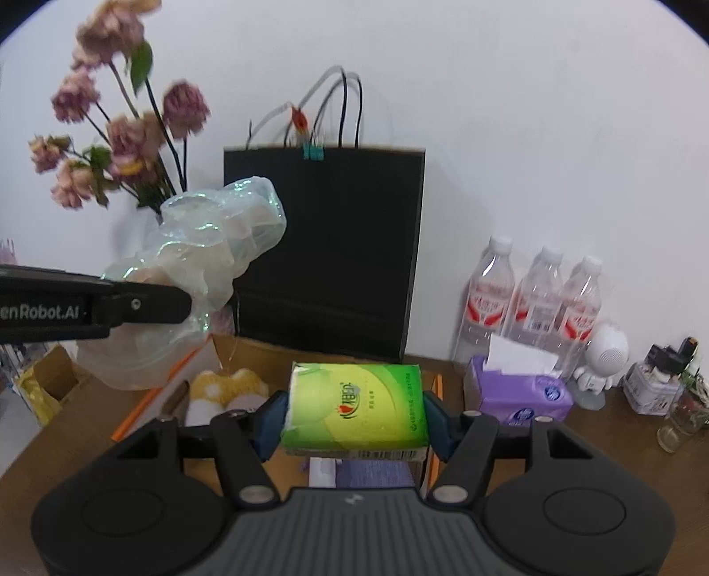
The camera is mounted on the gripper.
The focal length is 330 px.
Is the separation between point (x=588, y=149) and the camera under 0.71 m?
yes
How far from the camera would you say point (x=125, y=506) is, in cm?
I'd say 4.3 cm.
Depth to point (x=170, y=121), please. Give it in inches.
It's 11.4 in away.
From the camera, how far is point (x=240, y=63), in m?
Roughly 0.383 m.
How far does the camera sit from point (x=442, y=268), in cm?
It's roughly 47.9 cm from the lens.
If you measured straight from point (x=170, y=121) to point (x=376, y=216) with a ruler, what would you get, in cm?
My estimate is 27.5 cm.
